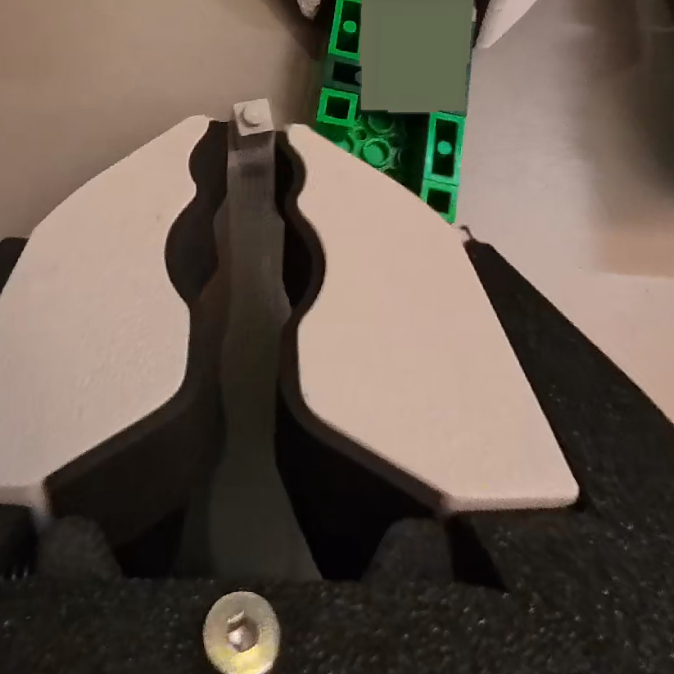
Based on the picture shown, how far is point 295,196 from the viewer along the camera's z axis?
0.101 meters

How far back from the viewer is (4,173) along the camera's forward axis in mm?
134

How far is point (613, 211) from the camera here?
0.165m

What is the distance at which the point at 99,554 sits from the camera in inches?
2.41

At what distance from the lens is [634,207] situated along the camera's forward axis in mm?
166

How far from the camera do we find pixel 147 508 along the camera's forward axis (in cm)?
7.6

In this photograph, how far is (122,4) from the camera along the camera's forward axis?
14.1cm

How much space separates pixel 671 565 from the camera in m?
0.069
